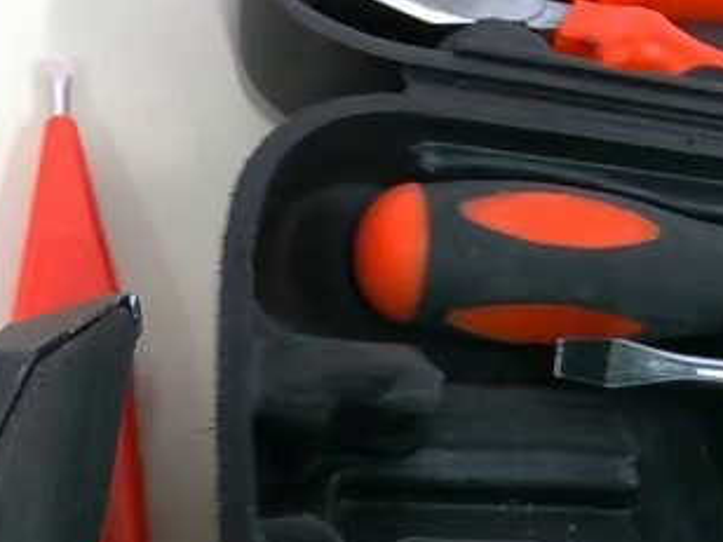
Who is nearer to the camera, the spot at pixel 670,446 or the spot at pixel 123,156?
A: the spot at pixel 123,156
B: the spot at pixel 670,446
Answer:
B
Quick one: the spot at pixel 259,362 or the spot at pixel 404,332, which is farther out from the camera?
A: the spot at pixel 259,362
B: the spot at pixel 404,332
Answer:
B
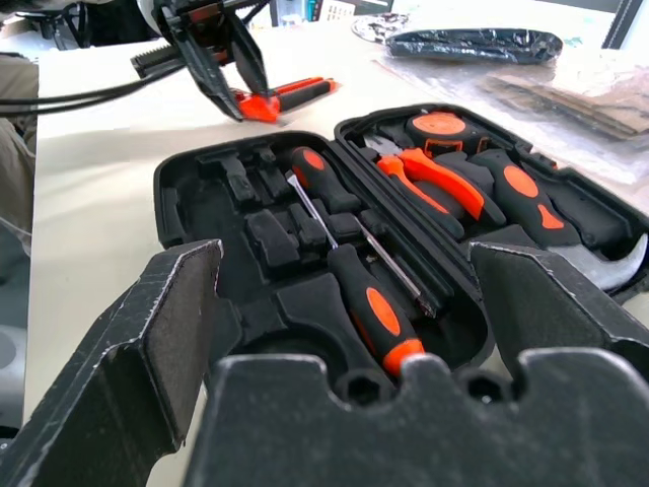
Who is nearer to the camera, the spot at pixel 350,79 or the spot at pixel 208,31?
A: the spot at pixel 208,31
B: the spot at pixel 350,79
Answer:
A
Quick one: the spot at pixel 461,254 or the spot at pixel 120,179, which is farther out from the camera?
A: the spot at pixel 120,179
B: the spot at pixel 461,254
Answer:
A
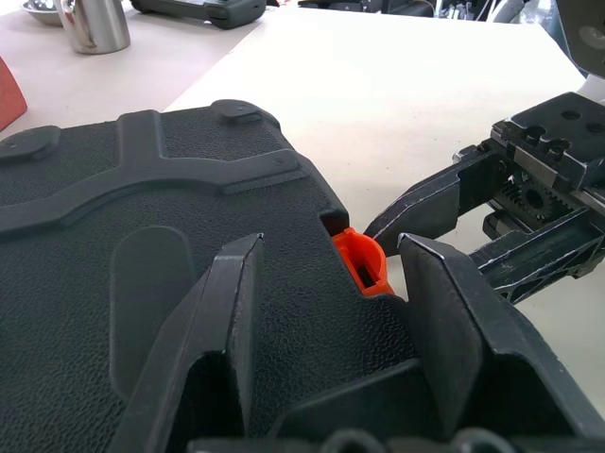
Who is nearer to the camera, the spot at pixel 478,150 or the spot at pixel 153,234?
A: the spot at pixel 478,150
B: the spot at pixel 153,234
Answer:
B
